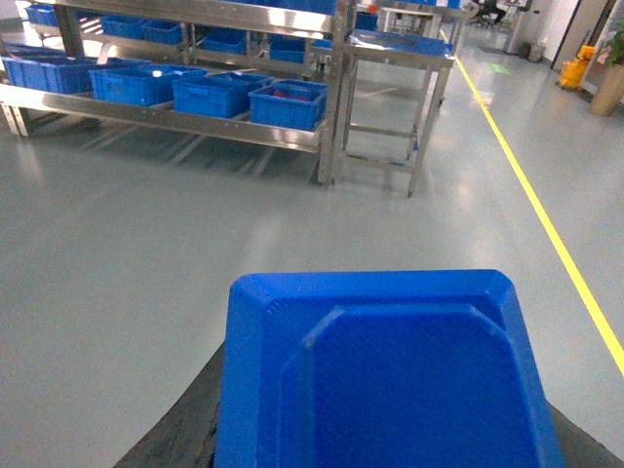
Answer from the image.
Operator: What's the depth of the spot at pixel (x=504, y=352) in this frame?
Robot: 0.06m
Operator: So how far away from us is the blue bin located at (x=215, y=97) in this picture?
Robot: 2.08m
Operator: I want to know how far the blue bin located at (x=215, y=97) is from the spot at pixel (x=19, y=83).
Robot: 1.13m
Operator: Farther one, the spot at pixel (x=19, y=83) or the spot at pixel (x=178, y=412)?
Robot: The spot at pixel (x=19, y=83)
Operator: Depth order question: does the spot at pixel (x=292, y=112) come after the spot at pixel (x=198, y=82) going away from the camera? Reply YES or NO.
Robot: NO
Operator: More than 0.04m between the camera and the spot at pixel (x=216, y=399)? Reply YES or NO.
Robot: YES
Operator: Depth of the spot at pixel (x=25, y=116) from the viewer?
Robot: 2.45m
